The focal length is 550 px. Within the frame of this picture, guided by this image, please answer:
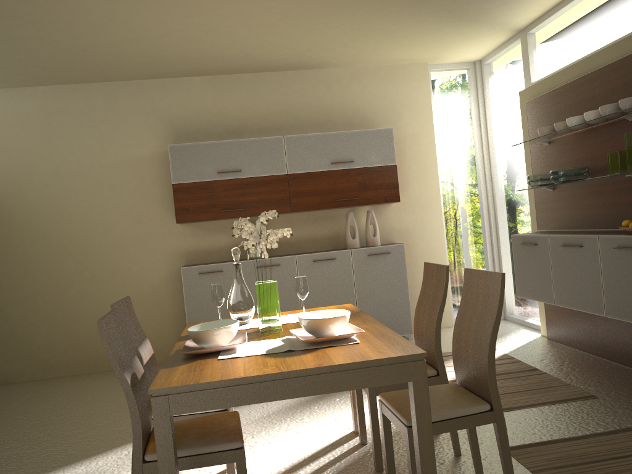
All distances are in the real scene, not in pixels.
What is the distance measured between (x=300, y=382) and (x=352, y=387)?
0.19 metres

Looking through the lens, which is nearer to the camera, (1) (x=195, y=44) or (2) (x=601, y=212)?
(2) (x=601, y=212)

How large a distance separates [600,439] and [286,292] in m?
3.28

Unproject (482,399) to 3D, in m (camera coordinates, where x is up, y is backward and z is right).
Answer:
(-0.71, -2.40, 0.73)

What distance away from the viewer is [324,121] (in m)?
5.99

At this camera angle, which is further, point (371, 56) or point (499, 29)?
point (371, 56)

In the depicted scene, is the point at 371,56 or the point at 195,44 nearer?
the point at 195,44

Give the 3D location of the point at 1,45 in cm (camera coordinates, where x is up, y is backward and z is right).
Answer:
(154, -443, -254)

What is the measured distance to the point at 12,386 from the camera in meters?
5.47

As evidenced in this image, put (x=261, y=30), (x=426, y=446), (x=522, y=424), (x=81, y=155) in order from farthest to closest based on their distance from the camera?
(x=81, y=155) → (x=261, y=30) → (x=522, y=424) → (x=426, y=446)

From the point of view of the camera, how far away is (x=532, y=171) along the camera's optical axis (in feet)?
16.9

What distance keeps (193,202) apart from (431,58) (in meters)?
3.01

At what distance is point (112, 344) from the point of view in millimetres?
2159

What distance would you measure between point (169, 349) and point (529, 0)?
4.76 meters

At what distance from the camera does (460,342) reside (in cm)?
257

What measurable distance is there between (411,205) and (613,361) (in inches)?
102

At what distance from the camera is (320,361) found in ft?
6.65

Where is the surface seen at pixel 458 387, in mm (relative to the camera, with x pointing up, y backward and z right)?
(-703, -2551, 666)

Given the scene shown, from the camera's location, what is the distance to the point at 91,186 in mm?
5665

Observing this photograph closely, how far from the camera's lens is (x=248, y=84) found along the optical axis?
19.3 feet

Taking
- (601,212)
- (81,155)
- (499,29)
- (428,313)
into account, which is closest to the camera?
(428,313)

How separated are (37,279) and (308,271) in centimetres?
277

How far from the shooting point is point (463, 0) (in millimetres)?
4438
